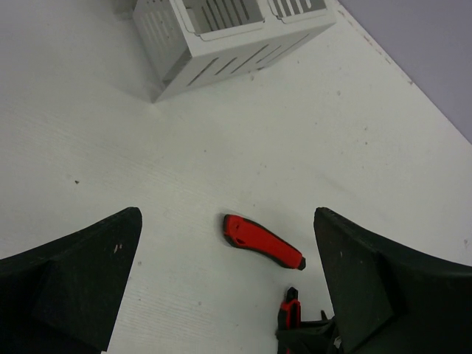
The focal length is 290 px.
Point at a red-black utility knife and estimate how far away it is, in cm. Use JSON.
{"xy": [243, 232], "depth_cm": 36.6}
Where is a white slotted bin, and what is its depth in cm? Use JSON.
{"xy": [202, 42], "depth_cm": 22.9}
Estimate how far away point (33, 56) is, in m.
0.28
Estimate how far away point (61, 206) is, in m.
0.29
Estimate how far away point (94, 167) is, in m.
0.30
